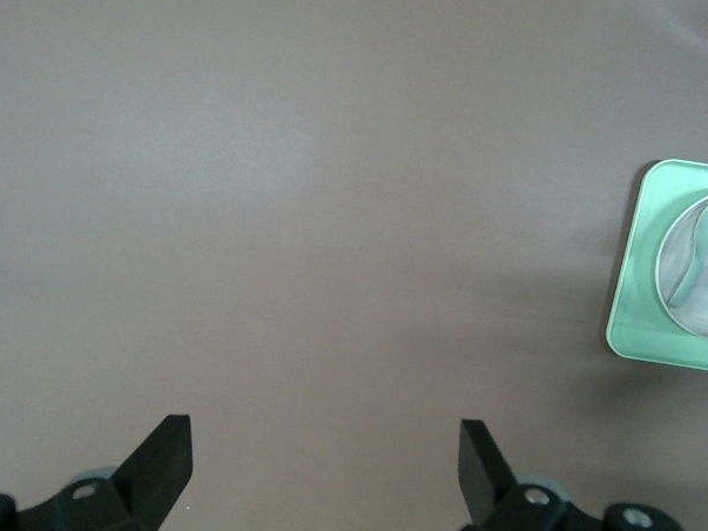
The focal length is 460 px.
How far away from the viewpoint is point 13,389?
0.64 m

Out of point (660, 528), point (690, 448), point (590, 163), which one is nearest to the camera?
point (660, 528)

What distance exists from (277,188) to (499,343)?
365 mm

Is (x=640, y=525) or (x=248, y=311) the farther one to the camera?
(x=248, y=311)

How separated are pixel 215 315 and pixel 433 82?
0.42m

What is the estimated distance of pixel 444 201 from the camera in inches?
23.56

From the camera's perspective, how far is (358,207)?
0.60 m

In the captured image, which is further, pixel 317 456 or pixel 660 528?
pixel 317 456

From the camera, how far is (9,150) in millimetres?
604

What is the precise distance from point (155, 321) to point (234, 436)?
0.647ft

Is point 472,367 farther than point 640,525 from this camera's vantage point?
Yes

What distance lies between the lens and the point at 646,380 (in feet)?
2.03

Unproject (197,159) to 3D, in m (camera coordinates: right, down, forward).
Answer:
(-0.206, -0.140, 0.600)

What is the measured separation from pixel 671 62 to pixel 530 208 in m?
0.25

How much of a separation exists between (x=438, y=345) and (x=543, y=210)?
226 mm

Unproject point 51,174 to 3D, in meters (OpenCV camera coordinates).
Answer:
(-0.406, -0.122, 0.607)

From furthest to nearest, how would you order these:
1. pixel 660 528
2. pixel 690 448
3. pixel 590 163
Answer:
pixel 690 448 > pixel 590 163 > pixel 660 528

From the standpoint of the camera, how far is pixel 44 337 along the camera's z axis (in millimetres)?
633

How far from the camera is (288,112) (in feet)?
1.94

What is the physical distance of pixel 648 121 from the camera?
0.58 metres

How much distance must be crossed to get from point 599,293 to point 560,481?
275 mm

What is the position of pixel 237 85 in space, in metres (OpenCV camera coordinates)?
(-0.150, -0.232, 0.588)

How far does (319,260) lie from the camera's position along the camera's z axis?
2.007 feet
